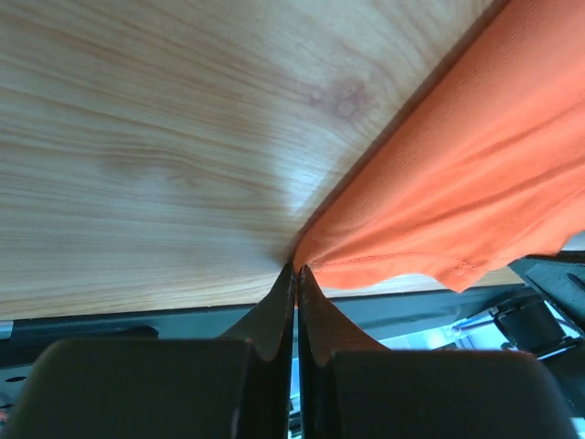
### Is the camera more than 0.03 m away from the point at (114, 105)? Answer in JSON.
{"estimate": true}

